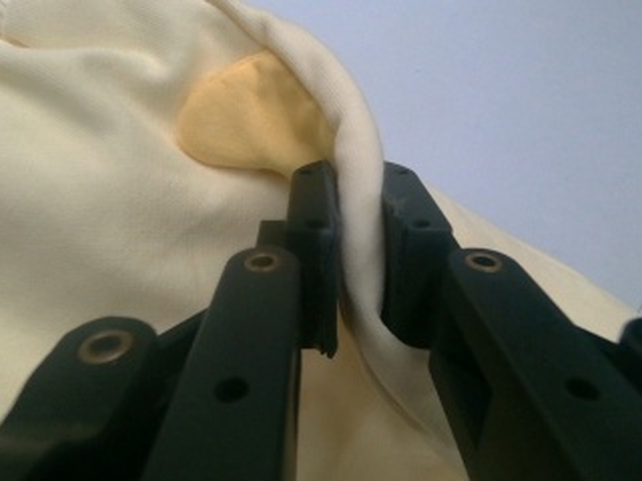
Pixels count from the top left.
Relative to the camera, the spot at column 157, row 233 sits at a depth of 5.1 inches.
Relative to the camera, the spot at column 512, row 181 sits at a depth of 7.5 inches.
Between the spot at column 177, row 459 and the spot at column 350, row 313, the one lying at greater depth is the spot at column 350, row 313.
As the crow flies, the spot at column 299, row 71 to the spot at column 177, row 459 is 4.0 inches.
Looking through the camera, the spot at column 406, row 361 is about 3.8 inches away.
